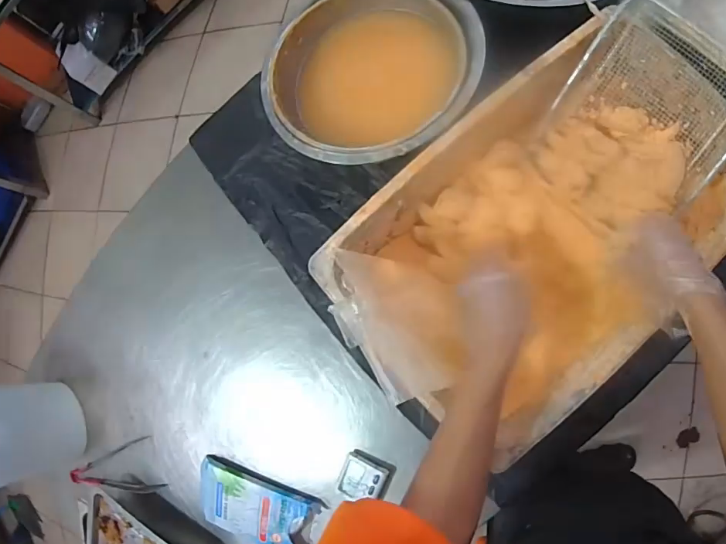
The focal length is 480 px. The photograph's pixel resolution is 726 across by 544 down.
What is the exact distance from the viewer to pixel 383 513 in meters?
0.396

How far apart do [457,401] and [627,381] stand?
30.1 cm

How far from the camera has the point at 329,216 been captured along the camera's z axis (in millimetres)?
713

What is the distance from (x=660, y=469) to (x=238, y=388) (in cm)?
127.0

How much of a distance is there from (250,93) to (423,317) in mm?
533

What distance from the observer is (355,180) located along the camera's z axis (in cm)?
72.1

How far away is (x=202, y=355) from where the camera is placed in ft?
2.525

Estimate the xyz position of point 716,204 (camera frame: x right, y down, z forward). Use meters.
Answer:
(0.481, -0.098, 0.520)

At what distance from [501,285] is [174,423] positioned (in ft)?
2.017

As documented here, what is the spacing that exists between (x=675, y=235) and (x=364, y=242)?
1.193 feet

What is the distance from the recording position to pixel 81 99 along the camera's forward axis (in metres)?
1.759

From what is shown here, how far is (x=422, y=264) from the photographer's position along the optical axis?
62.9 centimetres

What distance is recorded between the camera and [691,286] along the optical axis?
35.5 cm

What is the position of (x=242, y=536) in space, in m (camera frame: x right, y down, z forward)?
(-0.228, 0.427, 0.689)

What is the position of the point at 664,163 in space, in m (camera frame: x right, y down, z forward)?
(0.372, -0.142, 0.499)

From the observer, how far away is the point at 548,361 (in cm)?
59.9

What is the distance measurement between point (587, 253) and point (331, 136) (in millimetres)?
411

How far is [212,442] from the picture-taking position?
2.441 ft
